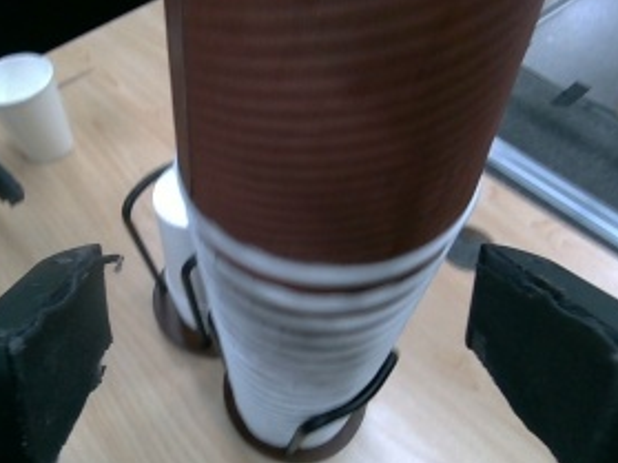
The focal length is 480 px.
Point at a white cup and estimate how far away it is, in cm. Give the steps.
Position in the image: (16, 85)
Edge pixels: (6, 56), (37, 160)
Span in the image = √((37 − 6)² + (160 − 56)²) = 109 px
Physical span ≈ 10.7 cm
Distance = focal length × physical span ÷ span in the image = 480 × 10.7 ÷ 109 = 47.1 cm
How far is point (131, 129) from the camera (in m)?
0.55
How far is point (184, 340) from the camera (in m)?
0.39
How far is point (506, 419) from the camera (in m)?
0.35
